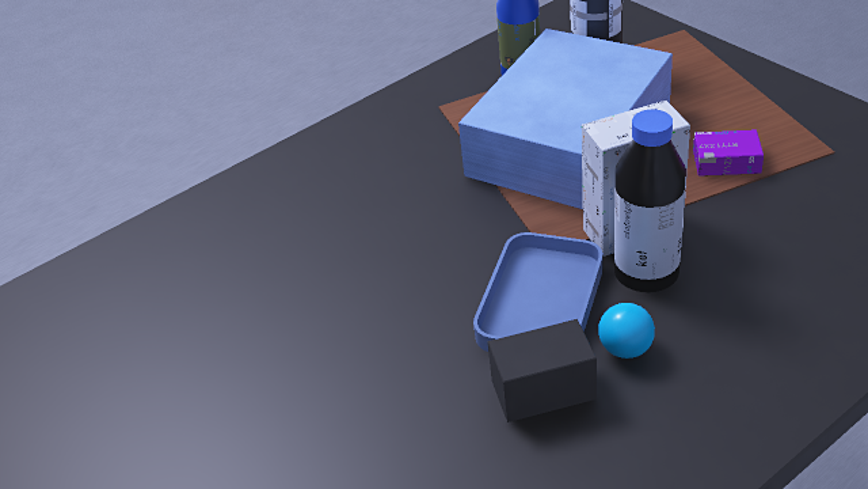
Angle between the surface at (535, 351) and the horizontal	0°
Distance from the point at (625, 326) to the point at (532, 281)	12 centimetres
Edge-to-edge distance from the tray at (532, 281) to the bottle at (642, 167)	1 centimetre
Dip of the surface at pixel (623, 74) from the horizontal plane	0°
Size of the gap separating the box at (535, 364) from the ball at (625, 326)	2 centimetres
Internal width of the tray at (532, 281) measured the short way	8 centimetres
